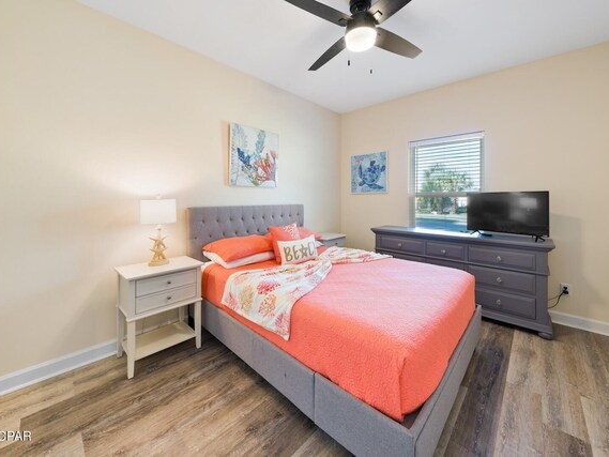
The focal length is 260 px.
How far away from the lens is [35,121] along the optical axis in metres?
1.77

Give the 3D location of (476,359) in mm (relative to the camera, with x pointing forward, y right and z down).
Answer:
(2205, 1410, 1074)

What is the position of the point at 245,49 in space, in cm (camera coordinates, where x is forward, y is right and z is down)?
(254, -58, -175)

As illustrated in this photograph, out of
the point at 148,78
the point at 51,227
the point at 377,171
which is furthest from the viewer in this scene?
the point at 377,171

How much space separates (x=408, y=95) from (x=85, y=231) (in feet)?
13.4

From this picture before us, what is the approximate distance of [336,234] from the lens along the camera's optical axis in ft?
13.6

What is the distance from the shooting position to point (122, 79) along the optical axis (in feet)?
7.05

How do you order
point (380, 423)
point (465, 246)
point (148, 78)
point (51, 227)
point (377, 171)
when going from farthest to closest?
1. point (377, 171)
2. point (465, 246)
3. point (148, 78)
4. point (51, 227)
5. point (380, 423)

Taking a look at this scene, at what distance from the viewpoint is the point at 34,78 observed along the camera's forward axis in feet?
5.79

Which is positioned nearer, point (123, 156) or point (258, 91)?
point (123, 156)

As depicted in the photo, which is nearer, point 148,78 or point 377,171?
point 148,78

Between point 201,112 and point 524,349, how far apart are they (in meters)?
3.75

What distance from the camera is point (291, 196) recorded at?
3.71 meters

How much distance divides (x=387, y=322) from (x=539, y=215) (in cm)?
237

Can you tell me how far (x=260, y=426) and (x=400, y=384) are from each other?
916 millimetres

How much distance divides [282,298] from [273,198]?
1977mm

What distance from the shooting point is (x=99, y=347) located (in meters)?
2.09

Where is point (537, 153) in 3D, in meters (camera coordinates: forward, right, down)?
(2.90, 2.50, -0.80)

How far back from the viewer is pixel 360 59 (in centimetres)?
275

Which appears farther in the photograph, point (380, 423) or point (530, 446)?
point (530, 446)

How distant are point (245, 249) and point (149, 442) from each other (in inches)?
58.7

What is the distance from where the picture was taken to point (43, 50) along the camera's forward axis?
1.79 m

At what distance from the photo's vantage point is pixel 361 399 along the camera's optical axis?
122 cm
